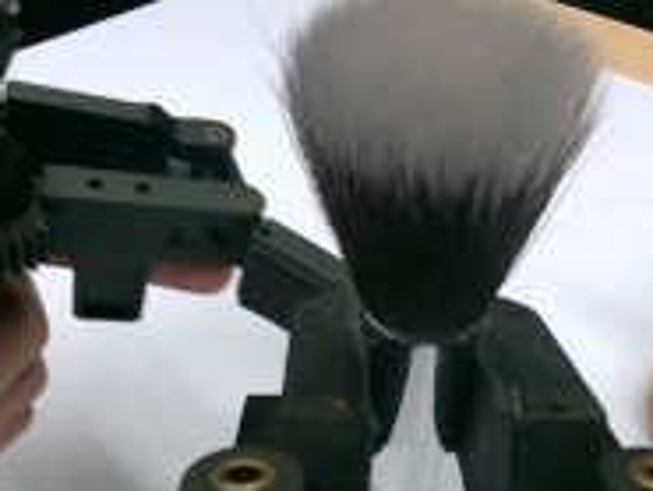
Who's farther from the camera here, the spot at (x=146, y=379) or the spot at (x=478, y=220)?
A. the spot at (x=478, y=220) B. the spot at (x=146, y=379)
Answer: B.
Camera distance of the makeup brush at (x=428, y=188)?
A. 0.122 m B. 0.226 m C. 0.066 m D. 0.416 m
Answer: C.
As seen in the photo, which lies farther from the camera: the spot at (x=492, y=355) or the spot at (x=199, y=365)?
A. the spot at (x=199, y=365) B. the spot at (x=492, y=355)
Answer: A.
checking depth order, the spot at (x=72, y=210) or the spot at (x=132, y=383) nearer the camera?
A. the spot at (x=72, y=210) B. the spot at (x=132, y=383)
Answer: A.
